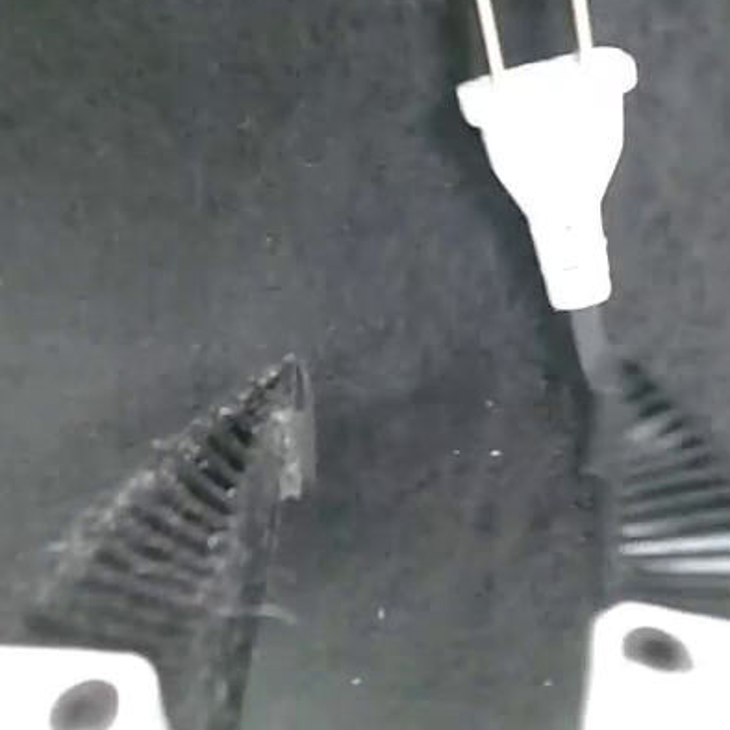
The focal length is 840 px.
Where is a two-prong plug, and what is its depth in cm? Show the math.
Pixel: (551, 147)
Edges: (491, 164), (622, 103)
Apparent size = sqrt((622 - 491)**2 + (164 - 103)**2) = 145 px
Real size ~ 2.1 cm
Depth = focal length * real size / apparent size = 840 * 2.1 / 145 = 12.2 cm
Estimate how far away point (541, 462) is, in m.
0.156
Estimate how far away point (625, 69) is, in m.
0.122
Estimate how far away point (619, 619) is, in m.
0.078
